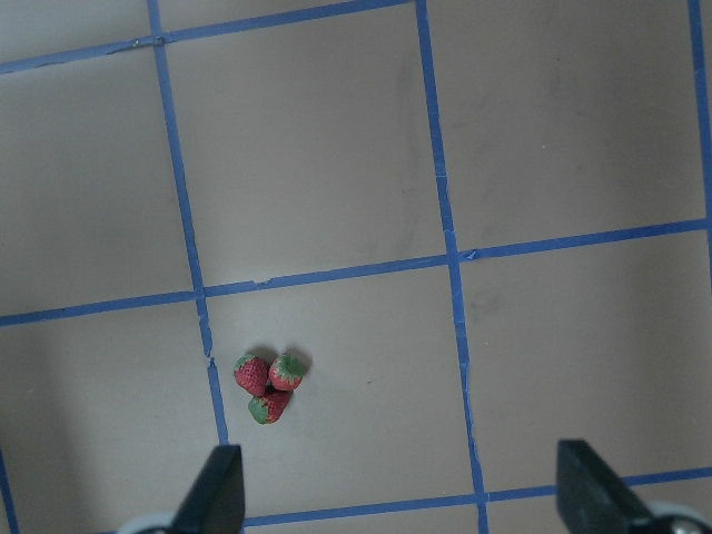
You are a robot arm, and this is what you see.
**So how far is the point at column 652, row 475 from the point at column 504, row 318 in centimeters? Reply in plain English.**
I'd say 21.3 cm.

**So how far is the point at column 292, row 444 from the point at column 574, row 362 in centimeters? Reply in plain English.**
I'd say 28.4 cm.

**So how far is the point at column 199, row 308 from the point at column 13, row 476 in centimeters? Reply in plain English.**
I'd say 26.8 cm.

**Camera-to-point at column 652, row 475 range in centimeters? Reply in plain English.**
I'd estimate 49.7 cm.

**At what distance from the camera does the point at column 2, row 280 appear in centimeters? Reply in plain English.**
50.6 cm.

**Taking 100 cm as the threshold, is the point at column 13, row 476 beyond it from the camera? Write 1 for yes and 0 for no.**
0

